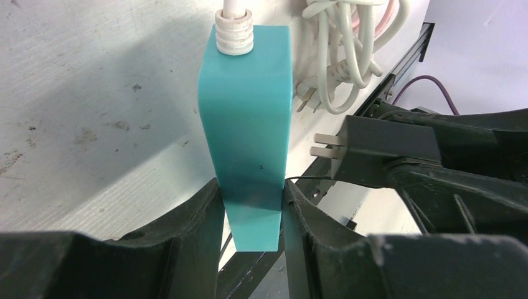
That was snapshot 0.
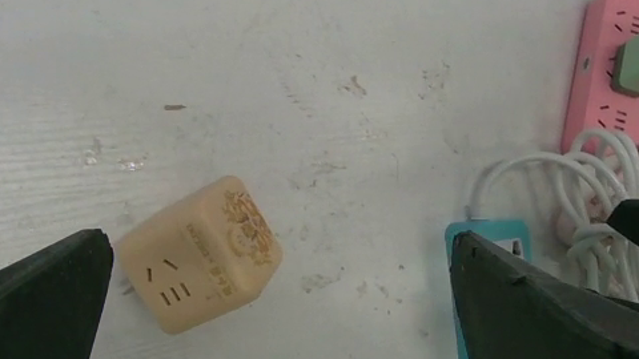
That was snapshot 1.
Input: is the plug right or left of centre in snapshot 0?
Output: right
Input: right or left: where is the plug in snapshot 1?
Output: left
